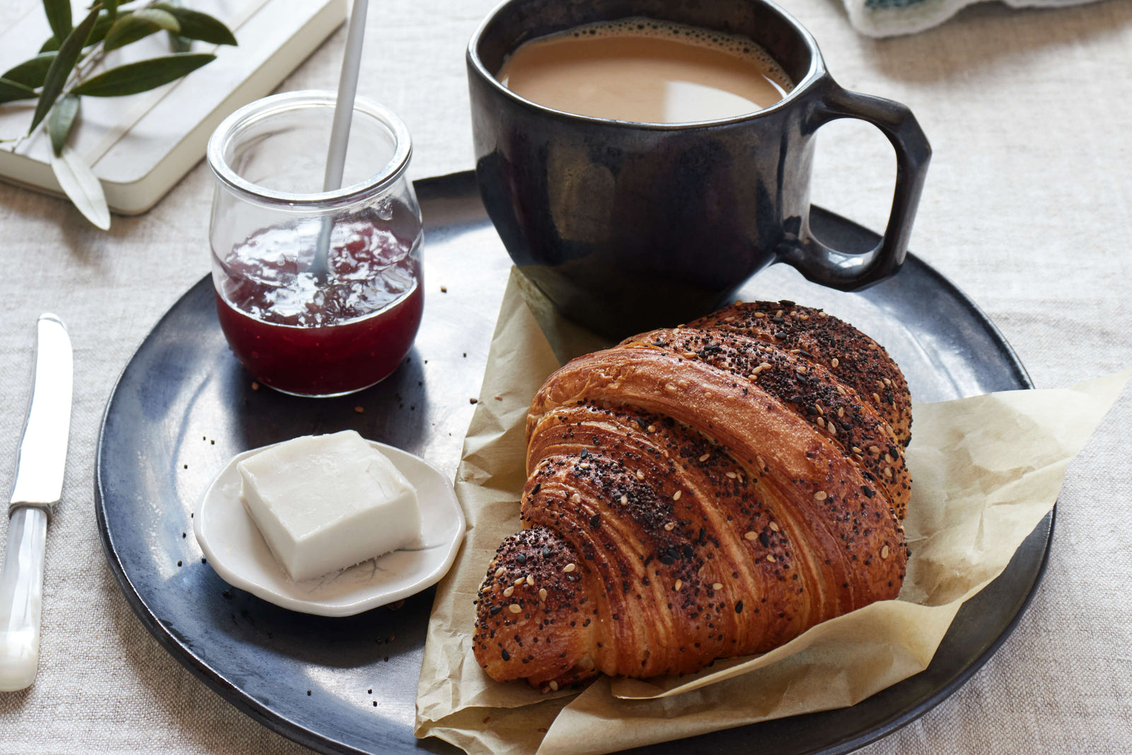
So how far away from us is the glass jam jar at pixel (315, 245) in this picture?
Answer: Around 527 mm.
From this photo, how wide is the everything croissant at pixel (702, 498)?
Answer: Around 92 mm.
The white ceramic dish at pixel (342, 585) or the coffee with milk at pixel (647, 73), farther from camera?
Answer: The coffee with milk.
